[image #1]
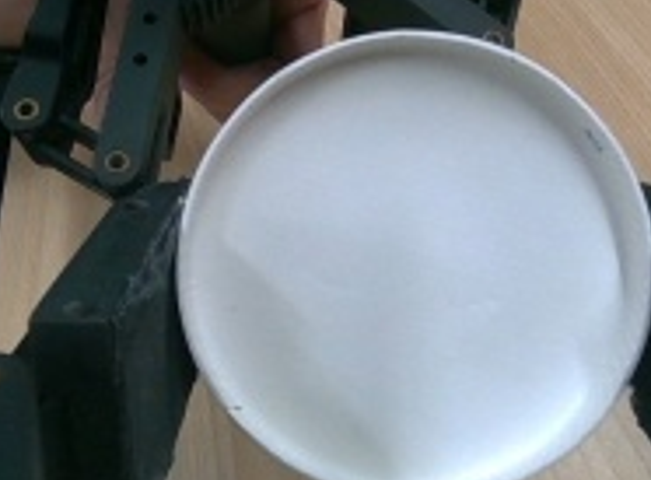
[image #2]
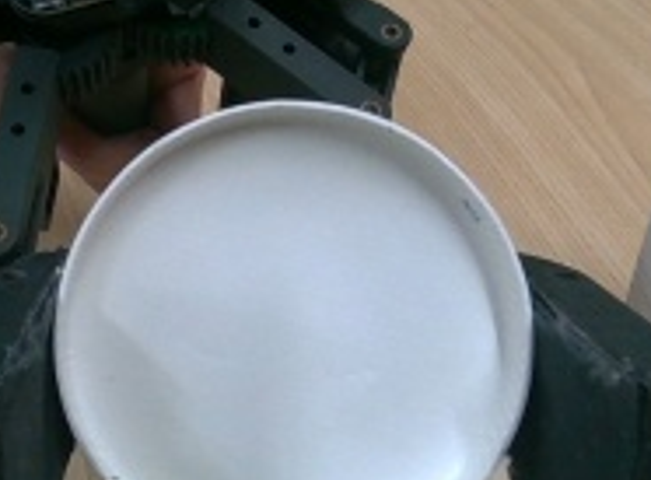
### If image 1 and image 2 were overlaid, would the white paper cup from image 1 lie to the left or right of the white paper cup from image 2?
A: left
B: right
B

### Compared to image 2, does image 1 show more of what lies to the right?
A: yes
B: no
B

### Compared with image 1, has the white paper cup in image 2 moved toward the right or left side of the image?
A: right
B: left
B

